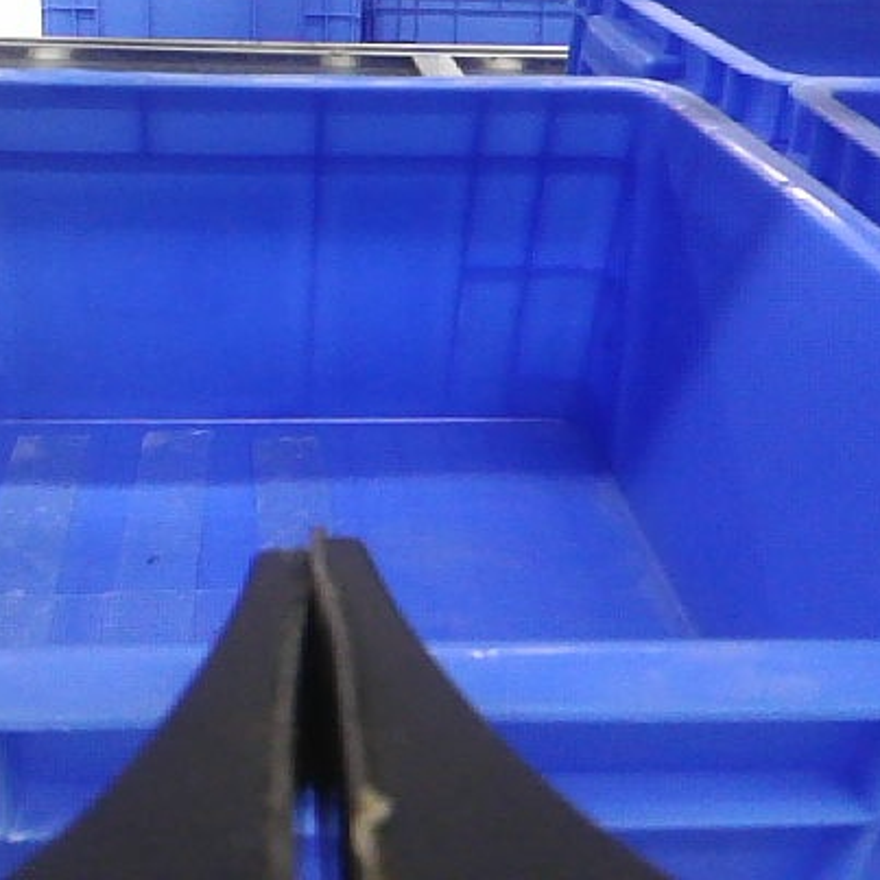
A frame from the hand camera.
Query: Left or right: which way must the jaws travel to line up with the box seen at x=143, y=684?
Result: left
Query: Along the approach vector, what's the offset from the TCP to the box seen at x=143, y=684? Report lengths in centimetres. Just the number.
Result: 1.9
